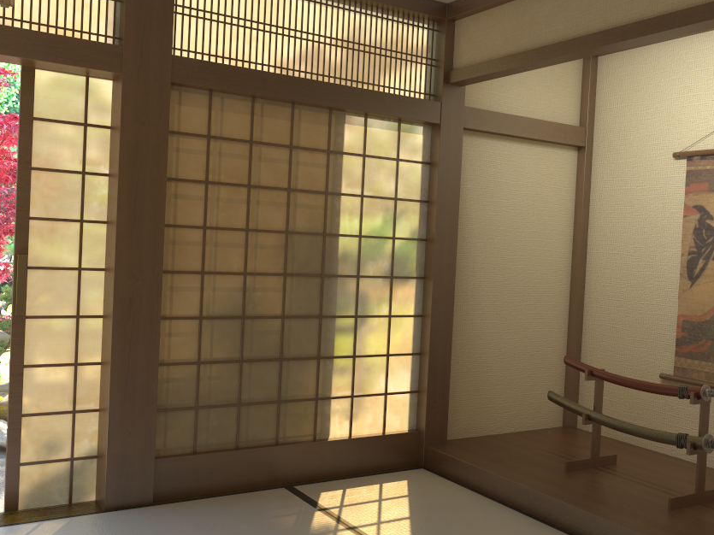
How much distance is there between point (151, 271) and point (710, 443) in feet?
9.88

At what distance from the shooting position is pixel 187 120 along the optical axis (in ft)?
13.4

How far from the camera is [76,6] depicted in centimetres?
373

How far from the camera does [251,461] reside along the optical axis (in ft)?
14.2

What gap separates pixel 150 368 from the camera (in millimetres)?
3937

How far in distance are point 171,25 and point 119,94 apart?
0.46 m

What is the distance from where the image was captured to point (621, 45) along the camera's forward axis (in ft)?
12.6

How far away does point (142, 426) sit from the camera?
3.93 m

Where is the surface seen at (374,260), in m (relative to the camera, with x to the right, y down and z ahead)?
(0.11, -0.05, 4.77)

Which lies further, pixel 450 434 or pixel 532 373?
pixel 532 373

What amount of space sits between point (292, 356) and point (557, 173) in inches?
97.1

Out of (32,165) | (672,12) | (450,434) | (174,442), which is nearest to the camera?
(672,12)

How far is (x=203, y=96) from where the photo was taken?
4113 mm

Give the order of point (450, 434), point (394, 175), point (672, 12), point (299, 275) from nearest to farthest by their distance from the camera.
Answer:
point (672, 12), point (299, 275), point (394, 175), point (450, 434)

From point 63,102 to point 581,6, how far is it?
2747mm

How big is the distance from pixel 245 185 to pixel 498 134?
1.92 metres

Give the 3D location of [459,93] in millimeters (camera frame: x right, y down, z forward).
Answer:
(667, -1134, 4953)

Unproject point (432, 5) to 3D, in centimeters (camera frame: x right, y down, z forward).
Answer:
(48, -166, 480)

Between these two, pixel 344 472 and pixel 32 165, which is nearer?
pixel 32 165

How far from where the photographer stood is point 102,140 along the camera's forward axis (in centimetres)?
394

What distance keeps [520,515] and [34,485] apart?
256cm

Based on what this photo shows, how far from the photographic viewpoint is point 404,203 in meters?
4.88

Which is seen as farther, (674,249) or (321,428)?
(674,249)
